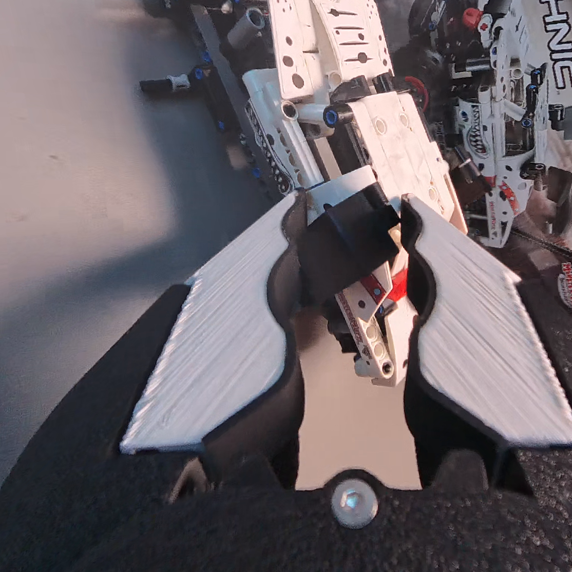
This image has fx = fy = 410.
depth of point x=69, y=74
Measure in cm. 16.6
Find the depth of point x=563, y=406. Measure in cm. 6.3
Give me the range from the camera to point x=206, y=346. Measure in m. 0.084
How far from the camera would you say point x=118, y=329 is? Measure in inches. 7.0
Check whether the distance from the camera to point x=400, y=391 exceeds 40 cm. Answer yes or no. No.
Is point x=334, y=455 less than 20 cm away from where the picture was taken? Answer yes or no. No.
